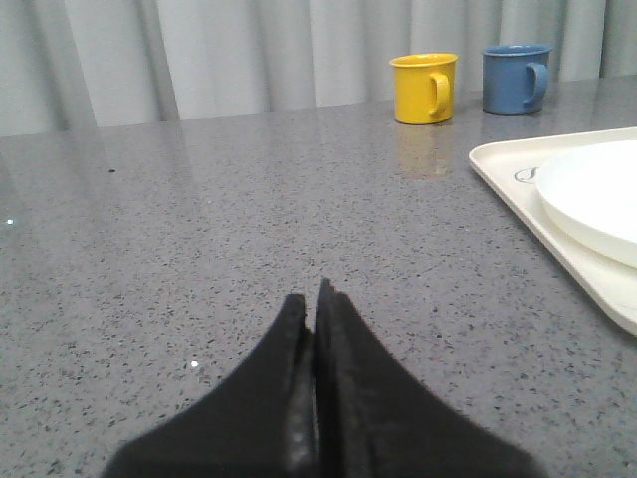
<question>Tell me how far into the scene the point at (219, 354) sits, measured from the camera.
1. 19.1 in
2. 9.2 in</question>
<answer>2</answer>
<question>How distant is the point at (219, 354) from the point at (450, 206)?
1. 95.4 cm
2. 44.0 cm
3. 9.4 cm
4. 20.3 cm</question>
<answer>4</answer>
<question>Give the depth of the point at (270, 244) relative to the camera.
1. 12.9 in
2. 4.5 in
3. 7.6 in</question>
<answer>1</answer>
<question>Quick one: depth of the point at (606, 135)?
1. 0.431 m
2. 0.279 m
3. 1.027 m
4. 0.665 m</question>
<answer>1</answer>
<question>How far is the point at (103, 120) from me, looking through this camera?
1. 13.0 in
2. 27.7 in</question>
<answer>2</answer>
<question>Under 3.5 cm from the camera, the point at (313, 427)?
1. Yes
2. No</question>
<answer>2</answer>
